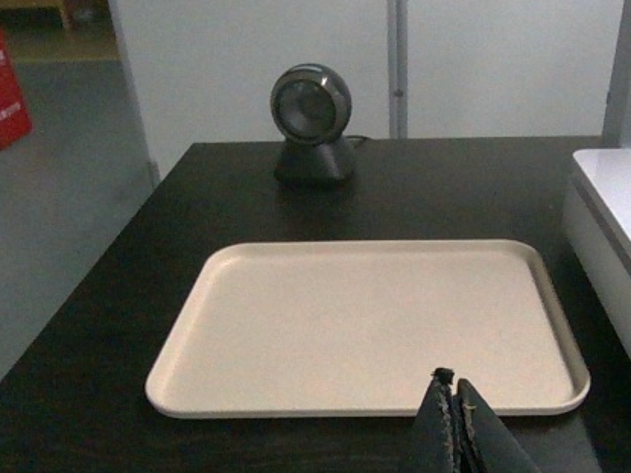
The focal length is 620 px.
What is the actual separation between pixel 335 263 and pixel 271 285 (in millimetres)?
65

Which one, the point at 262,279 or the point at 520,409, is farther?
the point at 262,279

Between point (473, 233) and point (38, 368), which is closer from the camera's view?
point (38, 368)

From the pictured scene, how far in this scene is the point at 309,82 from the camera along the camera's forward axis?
703mm

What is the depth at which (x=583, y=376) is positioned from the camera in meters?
0.39

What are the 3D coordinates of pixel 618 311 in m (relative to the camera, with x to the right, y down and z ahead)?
(0.217, 0.053, 0.416)

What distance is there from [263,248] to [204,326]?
0.12 meters

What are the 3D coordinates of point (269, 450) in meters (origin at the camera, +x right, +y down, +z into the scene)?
(-0.029, 0.136, 0.385)

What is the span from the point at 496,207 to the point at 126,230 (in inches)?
15.64

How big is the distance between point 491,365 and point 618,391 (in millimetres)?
88

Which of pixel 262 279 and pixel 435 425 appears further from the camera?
pixel 262 279

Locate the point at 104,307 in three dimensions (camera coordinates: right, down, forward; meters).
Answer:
(-0.180, 0.063, 0.550)

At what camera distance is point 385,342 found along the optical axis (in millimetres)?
467

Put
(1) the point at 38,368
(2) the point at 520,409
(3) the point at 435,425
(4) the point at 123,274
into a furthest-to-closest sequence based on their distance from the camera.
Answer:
1. (4) the point at 123,274
2. (1) the point at 38,368
3. (2) the point at 520,409
4. (3) the point at 435,425

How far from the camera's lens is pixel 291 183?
0.75m

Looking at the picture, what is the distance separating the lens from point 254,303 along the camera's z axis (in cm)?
53.5

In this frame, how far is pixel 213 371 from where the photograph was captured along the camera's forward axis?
455mm

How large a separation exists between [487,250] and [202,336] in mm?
269

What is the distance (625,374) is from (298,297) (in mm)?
271

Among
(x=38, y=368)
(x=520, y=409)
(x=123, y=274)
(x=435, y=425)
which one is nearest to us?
(x=435, y=425)

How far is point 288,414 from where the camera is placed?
1.325ft

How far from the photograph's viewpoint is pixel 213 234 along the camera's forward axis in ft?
2.16

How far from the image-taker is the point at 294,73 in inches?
28.04
